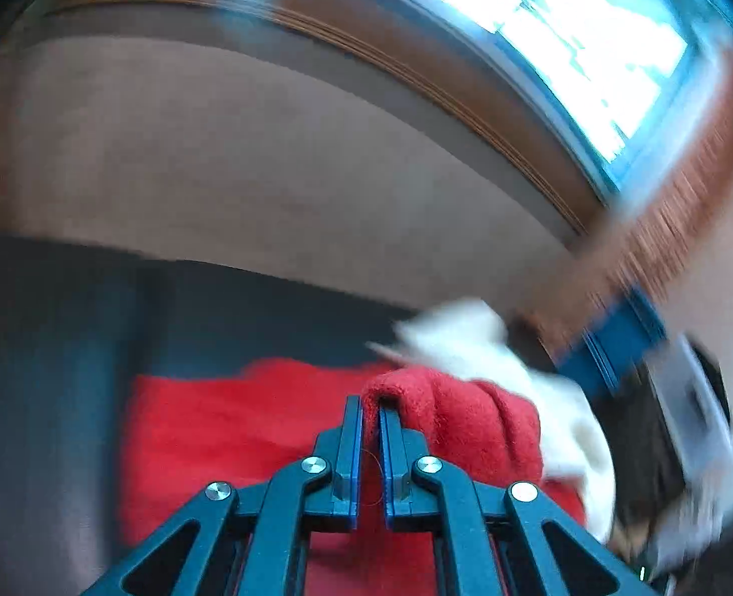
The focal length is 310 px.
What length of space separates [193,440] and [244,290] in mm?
193

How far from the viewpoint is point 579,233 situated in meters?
0.738

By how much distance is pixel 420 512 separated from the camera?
58 millimetres

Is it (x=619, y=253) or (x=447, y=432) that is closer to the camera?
(x=447, y=432)

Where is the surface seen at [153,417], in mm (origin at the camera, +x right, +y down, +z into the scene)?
(-138, 74, 151)

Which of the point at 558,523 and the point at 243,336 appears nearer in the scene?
the point at 558,523

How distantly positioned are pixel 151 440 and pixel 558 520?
0.663 feet

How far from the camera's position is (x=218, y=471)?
0.137 meters

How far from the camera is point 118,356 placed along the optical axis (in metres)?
0.195

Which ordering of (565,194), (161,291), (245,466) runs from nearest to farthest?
(245,466)
(161,291)
(565,194)

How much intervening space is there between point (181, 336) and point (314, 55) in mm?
395

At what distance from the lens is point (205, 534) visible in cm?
4.3

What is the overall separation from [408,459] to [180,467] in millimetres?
140

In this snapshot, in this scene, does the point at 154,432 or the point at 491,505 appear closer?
the point at 491,505

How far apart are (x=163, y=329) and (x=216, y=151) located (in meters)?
0.271

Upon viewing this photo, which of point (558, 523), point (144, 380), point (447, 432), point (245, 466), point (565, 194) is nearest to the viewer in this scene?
point (558, 523)

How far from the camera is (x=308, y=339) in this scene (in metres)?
0.309

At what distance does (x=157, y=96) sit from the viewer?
272mm

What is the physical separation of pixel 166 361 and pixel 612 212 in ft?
3.399

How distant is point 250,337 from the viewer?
0.277m

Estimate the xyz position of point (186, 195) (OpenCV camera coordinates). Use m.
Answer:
(-0.270, -0.157, 0.387)

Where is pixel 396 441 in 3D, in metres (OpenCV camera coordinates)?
(0.009, 0.042, 0.083)

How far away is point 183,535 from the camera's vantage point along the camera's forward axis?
0.141 feet
